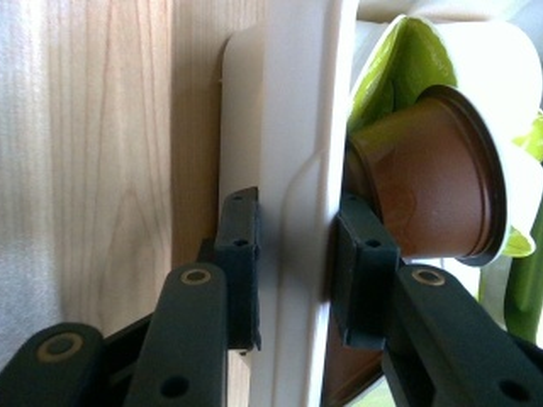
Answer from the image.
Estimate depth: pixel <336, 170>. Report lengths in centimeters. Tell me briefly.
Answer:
Along the camera's viewing axis, pixel <336, 170> is 8.4 cm out.
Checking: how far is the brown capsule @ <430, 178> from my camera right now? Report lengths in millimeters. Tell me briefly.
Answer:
The distance from the camera to the brown capsule @ <430, 178> is 100 mm.
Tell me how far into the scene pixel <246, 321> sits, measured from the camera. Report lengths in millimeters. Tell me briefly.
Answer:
The range from the camera to pixel <246, 321> is 77 mm.
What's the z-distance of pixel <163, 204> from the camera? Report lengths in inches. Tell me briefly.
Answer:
The distance between the lens and pixel <163, 204> is 4.6 in.
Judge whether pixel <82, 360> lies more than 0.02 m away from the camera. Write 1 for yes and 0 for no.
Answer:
1
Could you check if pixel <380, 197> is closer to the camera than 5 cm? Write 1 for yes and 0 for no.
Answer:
0
